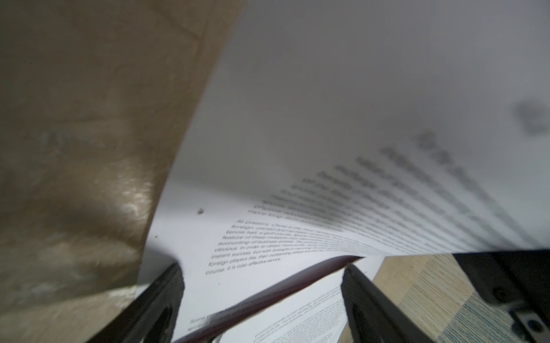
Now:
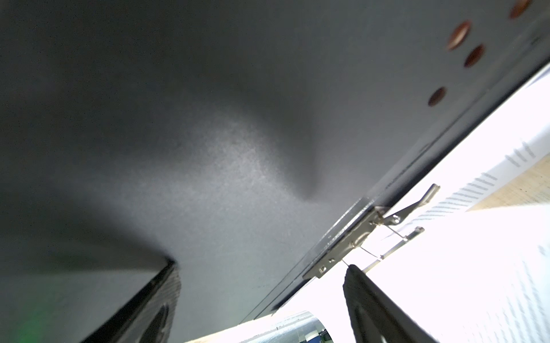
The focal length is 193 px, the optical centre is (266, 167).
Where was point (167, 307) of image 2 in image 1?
on the gripper
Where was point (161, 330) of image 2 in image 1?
on the gripper
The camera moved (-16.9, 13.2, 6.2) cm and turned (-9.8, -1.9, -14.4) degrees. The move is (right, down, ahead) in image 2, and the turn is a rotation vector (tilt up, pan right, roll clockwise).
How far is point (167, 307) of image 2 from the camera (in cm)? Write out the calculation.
In image 1: it moves with the camera, so can't triangulate
Estimated depth ≈ 8.3 cm
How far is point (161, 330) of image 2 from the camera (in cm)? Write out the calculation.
In image 1: it moves with the camera, so can't triangulate
Estimated depth ≈ 8.0 cm
